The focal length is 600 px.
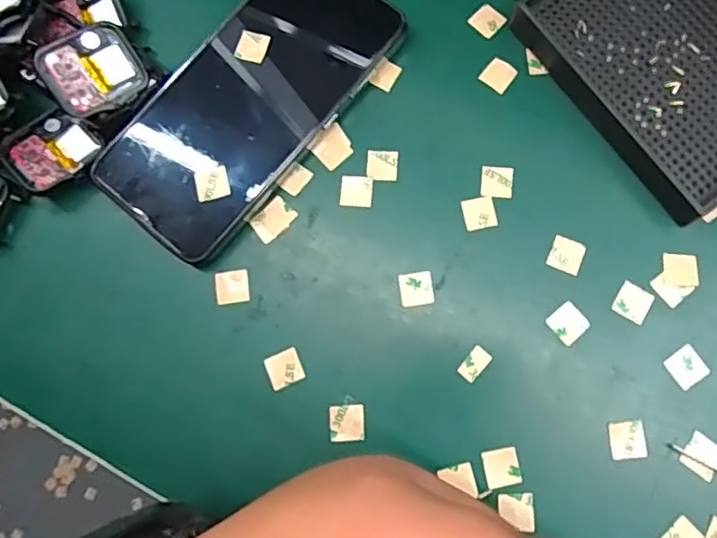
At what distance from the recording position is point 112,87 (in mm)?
307

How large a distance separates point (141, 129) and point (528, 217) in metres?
0.195

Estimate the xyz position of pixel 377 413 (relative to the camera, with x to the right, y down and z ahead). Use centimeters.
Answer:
(1.0, 6.5, 28.5)

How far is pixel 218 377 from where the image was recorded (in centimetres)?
30.1

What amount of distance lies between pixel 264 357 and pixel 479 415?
10.3 centimetres

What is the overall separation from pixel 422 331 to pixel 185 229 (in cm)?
12.4

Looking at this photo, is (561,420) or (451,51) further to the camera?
(451,51)

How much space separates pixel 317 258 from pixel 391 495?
0.157m

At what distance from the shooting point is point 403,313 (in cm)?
28.9

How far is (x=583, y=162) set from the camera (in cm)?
28.8

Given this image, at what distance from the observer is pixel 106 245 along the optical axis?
0.312 meters

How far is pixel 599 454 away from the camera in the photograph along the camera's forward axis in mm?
269

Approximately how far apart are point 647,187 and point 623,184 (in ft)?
0.039

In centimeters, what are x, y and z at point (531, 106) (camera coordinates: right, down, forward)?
(8.9, -8.3, 29.5)

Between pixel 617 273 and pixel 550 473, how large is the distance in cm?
9.6

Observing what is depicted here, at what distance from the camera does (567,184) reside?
287 millimetres

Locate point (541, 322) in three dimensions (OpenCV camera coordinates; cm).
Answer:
(8.6, 2.5, 28.0)

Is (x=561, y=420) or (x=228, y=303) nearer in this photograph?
(x=561, y=420)

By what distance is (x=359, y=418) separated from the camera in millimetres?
285

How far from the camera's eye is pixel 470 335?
0.283m

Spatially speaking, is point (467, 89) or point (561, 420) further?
point (467, 89)
